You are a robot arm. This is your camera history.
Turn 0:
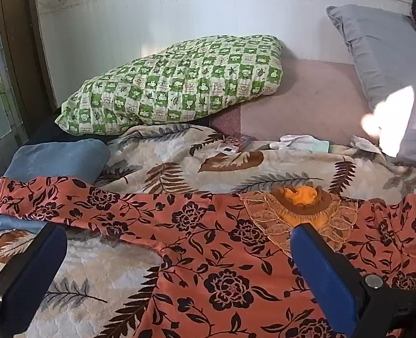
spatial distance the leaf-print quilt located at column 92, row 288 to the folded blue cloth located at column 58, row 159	366 mm
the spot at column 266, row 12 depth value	862 mm
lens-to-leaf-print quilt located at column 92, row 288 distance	373 mm
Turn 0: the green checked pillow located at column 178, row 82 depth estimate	703 mm
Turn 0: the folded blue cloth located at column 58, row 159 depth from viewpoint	591 mm
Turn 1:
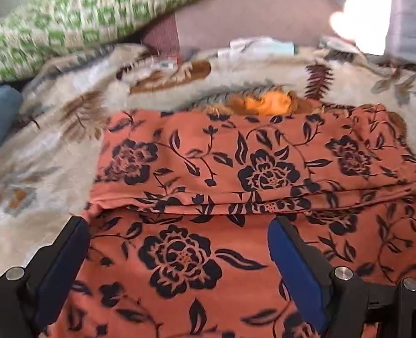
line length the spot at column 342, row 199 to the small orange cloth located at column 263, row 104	195 mm
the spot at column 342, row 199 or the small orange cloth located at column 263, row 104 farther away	the small orange cloth located at column 263, row 104
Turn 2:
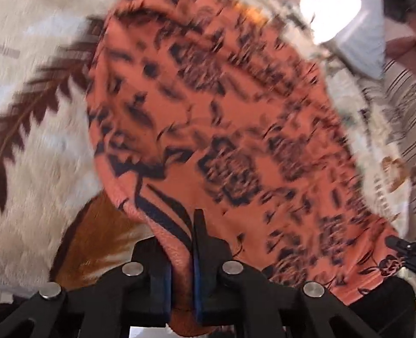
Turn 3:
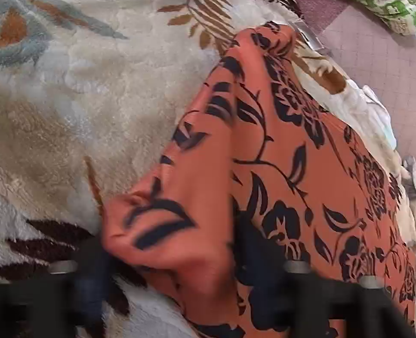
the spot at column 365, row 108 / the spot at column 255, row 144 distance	347 mm
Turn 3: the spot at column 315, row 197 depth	173 mm
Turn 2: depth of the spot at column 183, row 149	224 mm
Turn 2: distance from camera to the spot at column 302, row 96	424 mm
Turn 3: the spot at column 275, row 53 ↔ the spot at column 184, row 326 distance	226 mm
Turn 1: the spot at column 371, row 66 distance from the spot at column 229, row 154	459 mm
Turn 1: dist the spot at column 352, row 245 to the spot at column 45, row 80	651 mm
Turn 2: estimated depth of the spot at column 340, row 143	450 mm
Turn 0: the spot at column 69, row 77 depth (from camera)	1187 mm
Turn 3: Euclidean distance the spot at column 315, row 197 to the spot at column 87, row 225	144 mm
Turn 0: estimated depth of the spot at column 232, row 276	404 mm
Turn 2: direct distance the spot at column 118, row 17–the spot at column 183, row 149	156 mm
